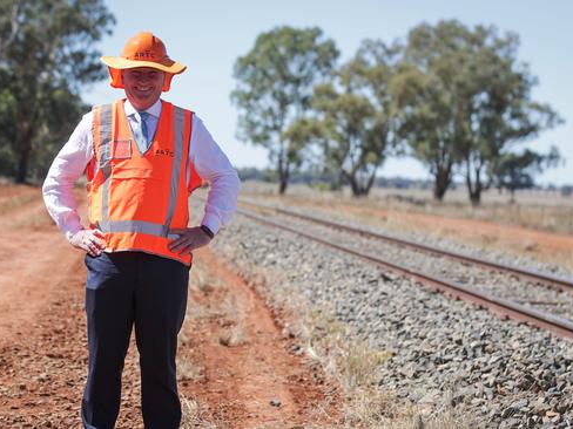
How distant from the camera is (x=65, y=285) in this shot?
9.29m

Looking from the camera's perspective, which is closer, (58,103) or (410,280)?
(410,280)

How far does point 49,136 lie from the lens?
2003 inches

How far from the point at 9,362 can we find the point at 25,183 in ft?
136

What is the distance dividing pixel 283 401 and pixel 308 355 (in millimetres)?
1365

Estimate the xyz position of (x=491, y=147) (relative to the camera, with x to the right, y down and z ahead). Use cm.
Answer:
(1391, -458, 5111)

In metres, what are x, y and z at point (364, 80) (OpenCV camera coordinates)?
(5.55, -9.56, 53.45)

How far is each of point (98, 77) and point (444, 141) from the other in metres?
23.6

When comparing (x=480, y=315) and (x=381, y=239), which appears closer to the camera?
(x=480, y=315)

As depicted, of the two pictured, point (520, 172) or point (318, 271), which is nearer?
point (318, 271)

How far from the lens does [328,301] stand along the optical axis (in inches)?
356

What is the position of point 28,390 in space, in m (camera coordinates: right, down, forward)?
(-1.74, 1.20, 5.07)

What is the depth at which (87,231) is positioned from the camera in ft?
11.1

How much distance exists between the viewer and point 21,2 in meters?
45.7

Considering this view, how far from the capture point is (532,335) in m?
7.72

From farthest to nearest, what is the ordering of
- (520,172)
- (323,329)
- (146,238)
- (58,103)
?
1. (520,172)
2. (58,103)
3. (323,329)
4. (146,238)

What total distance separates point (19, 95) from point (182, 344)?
142 feet

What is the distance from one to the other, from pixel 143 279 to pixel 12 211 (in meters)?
20.3

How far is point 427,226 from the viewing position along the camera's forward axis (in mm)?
26931

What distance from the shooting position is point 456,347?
6.65m

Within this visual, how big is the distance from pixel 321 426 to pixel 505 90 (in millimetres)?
50242

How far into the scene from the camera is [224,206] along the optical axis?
3.67 meters

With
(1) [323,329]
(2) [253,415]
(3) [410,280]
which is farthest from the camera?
(3) [410,280]
